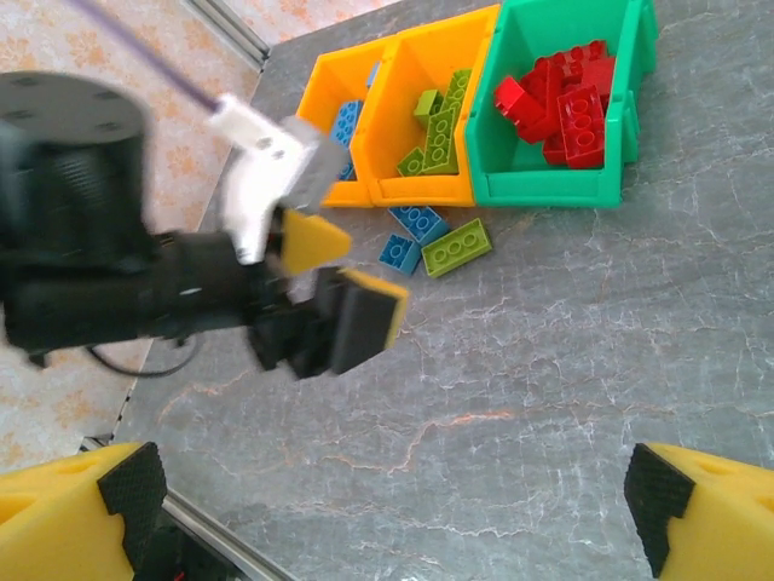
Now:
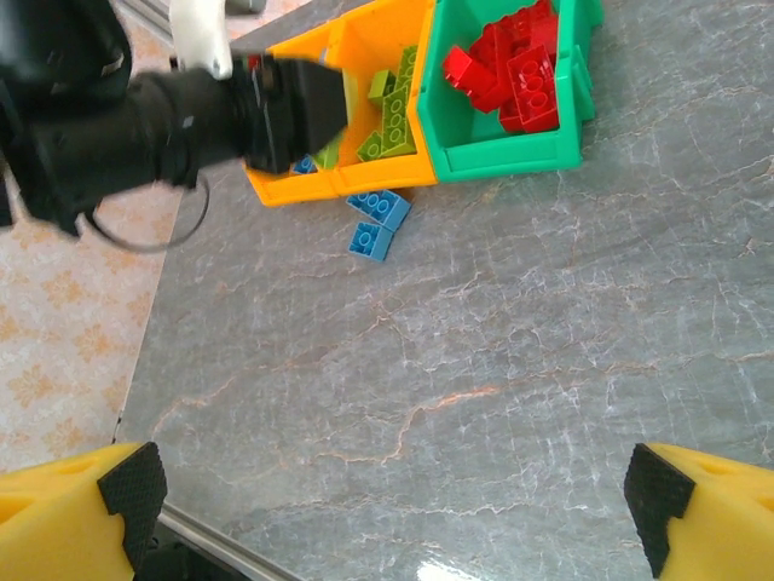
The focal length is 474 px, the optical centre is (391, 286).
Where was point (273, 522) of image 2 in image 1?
[272, 518]
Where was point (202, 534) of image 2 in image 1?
[199, 521]
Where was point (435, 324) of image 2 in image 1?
[457, 343]
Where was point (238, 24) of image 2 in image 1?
[289, 25]
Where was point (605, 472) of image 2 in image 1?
[613, 510]
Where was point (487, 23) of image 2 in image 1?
[540, 57]
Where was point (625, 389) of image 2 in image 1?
[642, 430]
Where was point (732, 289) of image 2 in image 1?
[759, 345]
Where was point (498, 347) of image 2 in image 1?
[518, 374]
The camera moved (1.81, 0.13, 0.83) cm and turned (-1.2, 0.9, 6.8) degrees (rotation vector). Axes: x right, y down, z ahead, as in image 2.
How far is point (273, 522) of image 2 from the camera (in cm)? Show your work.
Same point in image 1: (272, 518)
Lens distortion: small
With the camera's turn undone = (272, 518) rotated by (1.2, -0.9, -6.8) degrees = (293, 519)
Disparity in x = 293 − 273 = 20 px
Pixels from centre = 293 − 391 = -98 px
Depth = (focal length × move right − pixels from centre × move ahead) ÷ disparity = (474 × 1.81 − (-98) × 0.83) ÷ 20 = (857.94 − (-81.34)) ÷ 20 = 939.28 ÷ 20 = 47.0 cm
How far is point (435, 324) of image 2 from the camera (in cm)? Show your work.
Same point in image 1: (457, 343)
Lens distortion: small
With the camera's turn undone = (457, 343) rotated by (1.2, -0.9, -6.8) degrees = (455, 325)
Disparity in x = 455 − 435 = 20 px
Pixels from centre = 455 − 391 = 64 px
Depth = (focal length × move right − pixels from centre × move ahead) ÷ disparity = (474 × 1.81 − 64 × 0.83) ÷ 20 = (857.94 − 53.12) ÷ 20 = 804.82 ÷ 20 = 40.2 cm
